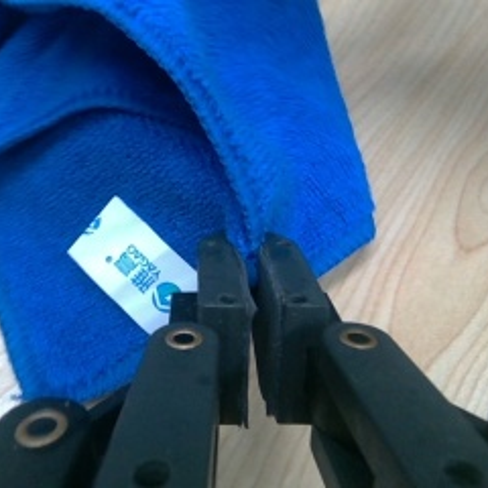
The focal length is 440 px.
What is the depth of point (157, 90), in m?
0.12
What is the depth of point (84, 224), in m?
0.11
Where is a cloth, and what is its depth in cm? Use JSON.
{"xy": [173, 133], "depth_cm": 10.9}
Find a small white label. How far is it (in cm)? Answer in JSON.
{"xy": [131, 263], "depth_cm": 10.4}
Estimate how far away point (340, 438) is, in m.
0.07
